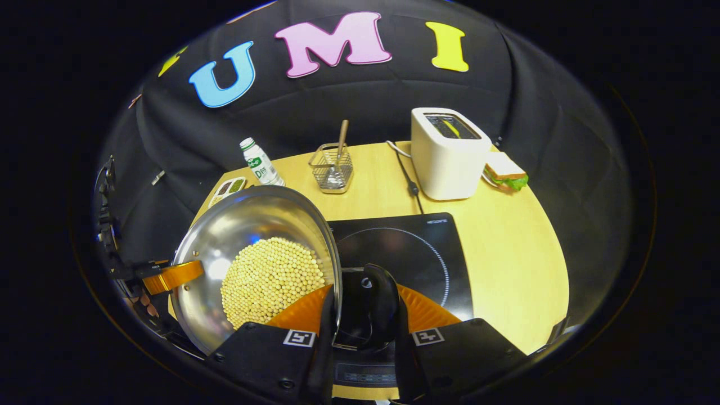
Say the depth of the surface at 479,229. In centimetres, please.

31.0cm

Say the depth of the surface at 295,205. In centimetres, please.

18.3cm

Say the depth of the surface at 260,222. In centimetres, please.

22.0cm

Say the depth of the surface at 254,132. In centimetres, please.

62.2cm

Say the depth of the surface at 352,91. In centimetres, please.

53.7cm

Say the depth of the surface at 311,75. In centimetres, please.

46.7cm

